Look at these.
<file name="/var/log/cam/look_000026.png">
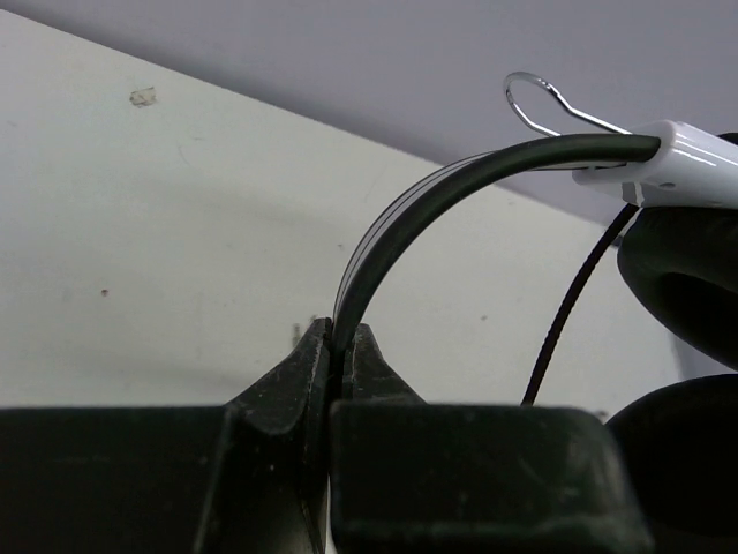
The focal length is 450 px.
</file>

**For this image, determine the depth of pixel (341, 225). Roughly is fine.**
53 centimetres.

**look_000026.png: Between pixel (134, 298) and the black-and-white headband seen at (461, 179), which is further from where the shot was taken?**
Pixel (134, 298).

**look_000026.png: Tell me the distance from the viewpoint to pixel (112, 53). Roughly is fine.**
48 centimetres.

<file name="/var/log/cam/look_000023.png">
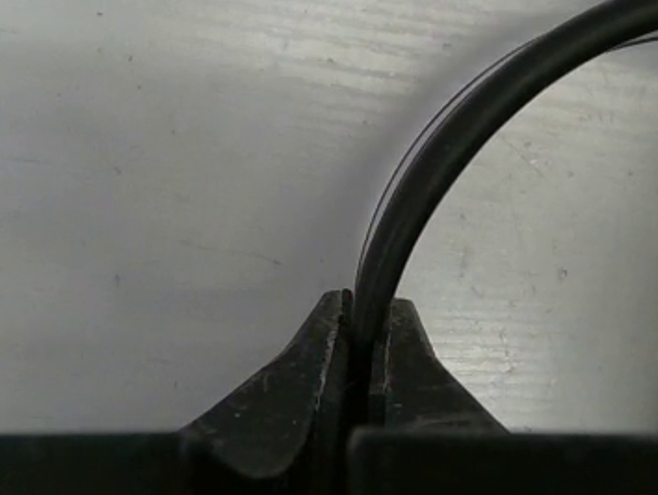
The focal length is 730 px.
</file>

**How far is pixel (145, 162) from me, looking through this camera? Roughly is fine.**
15 centimetres.

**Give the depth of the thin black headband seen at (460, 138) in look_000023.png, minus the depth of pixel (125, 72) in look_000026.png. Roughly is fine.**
-37 centimetres.

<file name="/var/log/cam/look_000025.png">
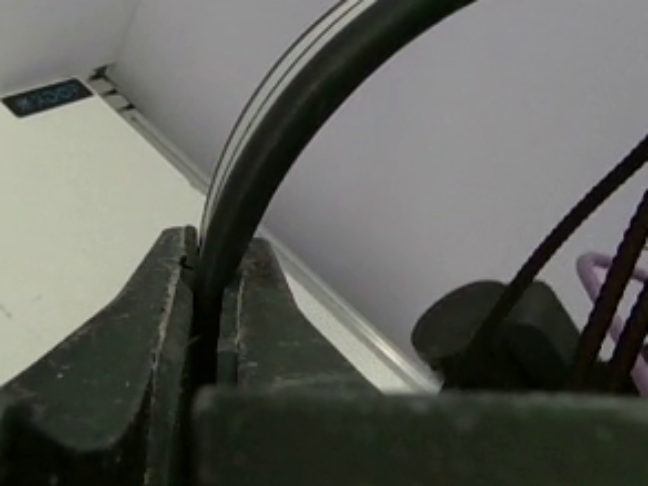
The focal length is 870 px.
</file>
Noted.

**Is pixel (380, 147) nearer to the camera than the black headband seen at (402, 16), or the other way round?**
The black headband seen at (402, 16).

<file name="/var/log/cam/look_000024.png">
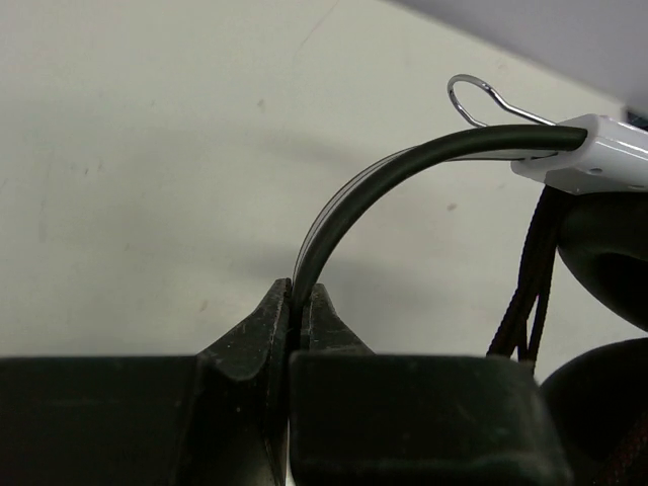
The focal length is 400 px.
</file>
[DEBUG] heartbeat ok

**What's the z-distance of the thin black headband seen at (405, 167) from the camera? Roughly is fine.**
12 centimetres.

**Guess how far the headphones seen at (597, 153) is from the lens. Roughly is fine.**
12 centimetres.

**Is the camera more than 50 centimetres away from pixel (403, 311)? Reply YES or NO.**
NO.

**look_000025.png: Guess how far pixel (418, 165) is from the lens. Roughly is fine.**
86 centimetres.

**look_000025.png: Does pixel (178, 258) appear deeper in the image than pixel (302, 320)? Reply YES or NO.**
YES.

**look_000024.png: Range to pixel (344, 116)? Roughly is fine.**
36 centimetres.

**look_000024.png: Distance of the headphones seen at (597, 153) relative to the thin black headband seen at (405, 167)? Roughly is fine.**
6 centimetres.

